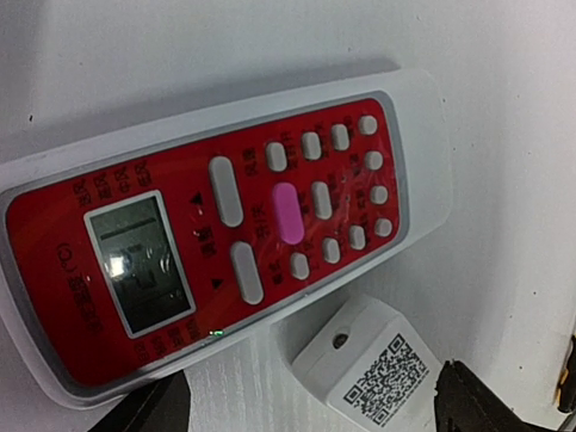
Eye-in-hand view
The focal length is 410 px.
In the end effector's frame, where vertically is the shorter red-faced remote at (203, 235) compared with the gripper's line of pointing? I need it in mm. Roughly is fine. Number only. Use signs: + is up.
42
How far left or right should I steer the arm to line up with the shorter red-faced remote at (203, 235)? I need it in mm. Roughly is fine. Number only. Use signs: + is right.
-22
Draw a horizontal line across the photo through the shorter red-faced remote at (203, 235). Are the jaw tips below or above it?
below
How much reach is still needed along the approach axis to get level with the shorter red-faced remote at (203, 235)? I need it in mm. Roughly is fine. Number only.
7
